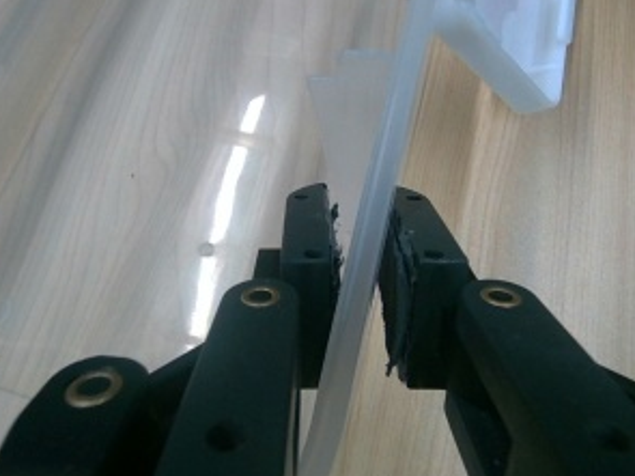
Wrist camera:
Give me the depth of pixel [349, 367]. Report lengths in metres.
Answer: 0.087 metres.
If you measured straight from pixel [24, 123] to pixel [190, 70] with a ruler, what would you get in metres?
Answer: 0.084 metres.
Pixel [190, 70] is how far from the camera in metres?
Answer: 0.222 metres.
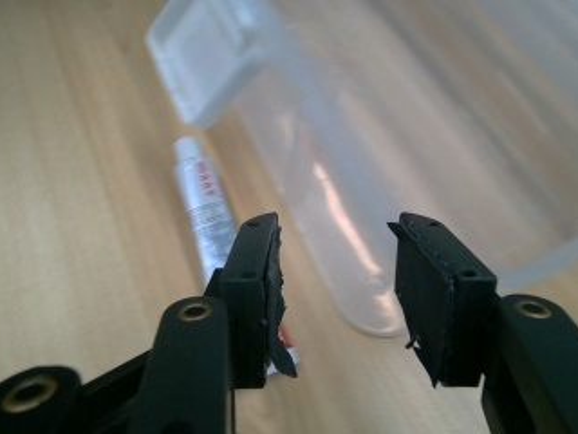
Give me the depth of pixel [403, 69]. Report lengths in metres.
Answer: 0.292 metres.
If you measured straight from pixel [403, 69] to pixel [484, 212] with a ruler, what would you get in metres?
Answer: 0.125 metres.
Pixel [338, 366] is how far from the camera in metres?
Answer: 0.191 metres.
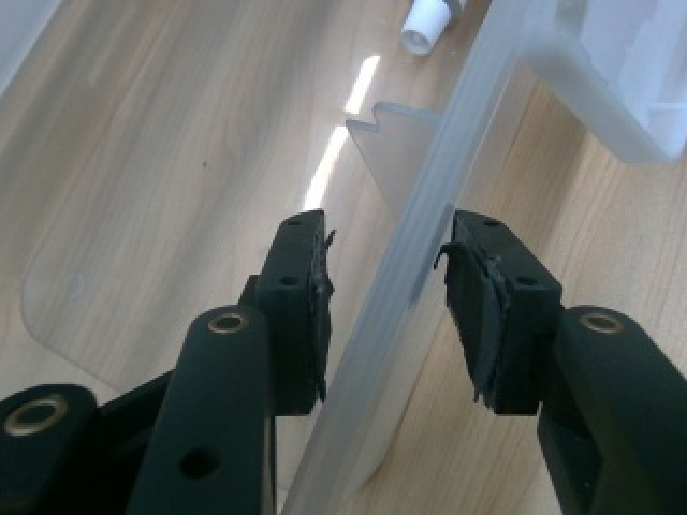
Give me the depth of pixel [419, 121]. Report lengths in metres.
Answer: 0.177 metres.
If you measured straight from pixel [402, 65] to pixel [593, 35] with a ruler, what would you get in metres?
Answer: 0.113 metres.
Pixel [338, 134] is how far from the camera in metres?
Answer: 0.187 metres.
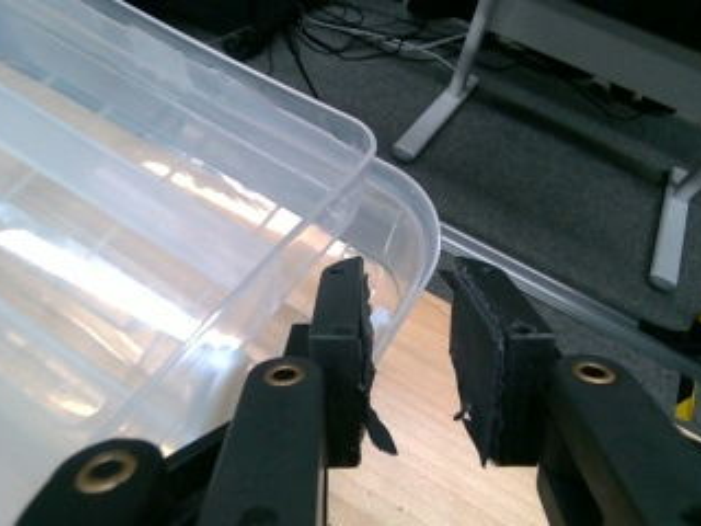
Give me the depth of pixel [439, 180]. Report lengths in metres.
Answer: 1.337 metres.
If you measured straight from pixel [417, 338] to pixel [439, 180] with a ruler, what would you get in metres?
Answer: 1.089 metres.
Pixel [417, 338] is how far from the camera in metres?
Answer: 0.306 metres.
